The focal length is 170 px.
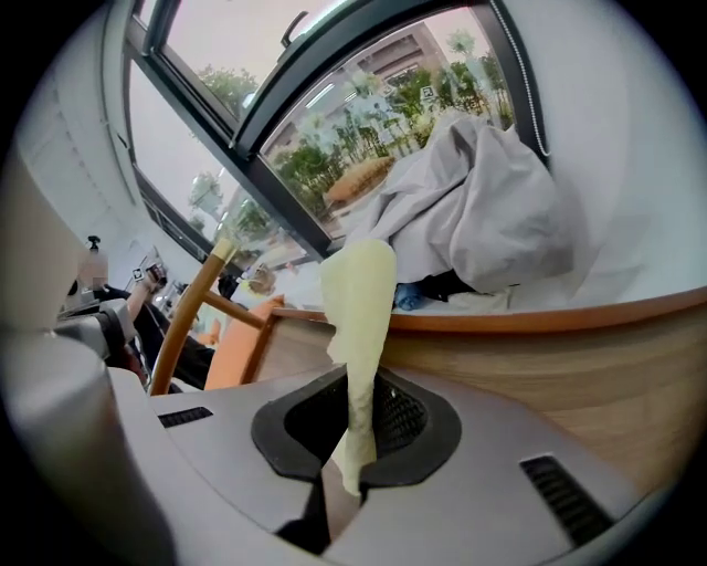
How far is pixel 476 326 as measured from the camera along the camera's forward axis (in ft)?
0.293

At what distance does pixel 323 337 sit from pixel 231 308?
0.158m

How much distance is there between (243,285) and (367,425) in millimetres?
1290

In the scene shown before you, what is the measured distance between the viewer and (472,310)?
325 millimetres

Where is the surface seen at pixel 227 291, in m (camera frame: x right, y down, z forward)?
(-1.790, 0.123, 1.896)

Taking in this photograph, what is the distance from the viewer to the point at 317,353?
16.8 centimetres

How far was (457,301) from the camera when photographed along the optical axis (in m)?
0.347

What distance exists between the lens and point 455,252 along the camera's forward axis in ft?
0.793

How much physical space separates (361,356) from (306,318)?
13.2cm

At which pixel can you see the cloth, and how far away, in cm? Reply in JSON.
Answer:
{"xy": [359, 299], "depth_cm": 8.9}

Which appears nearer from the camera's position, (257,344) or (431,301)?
(257,344)

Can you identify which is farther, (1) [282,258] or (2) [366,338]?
(1) [282,258]

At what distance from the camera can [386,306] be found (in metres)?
0.089

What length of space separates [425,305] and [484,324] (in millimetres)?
341

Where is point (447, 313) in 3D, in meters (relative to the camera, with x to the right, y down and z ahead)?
(0.215, 0.076, 0.376)

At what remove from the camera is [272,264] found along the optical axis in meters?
1.240

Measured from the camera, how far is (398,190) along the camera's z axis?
0.418m
